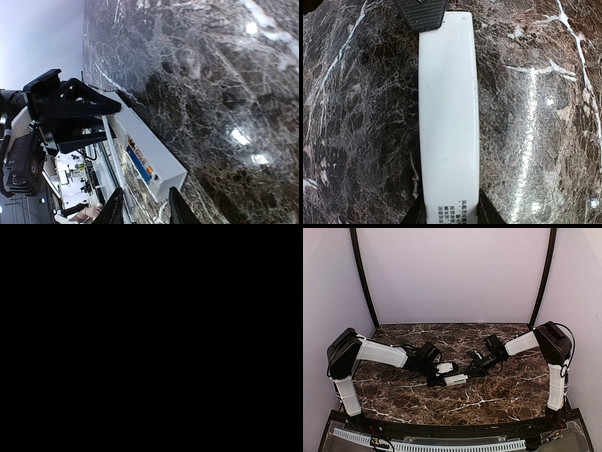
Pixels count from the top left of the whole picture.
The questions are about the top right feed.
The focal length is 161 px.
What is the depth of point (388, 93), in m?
0.119
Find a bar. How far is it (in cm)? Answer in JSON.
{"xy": [448, 107], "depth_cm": 7.5}
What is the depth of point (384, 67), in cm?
12.2
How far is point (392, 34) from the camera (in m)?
0.127
